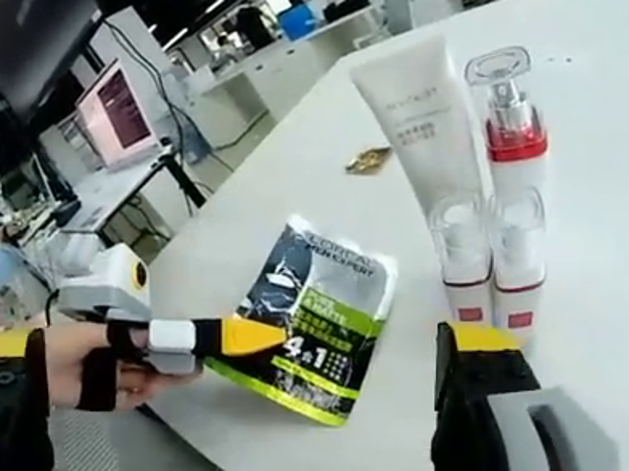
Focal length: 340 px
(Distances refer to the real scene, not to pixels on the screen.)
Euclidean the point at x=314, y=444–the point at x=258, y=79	308.7 cm
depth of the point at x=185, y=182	88.3 cm
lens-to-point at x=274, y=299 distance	26.6 cm
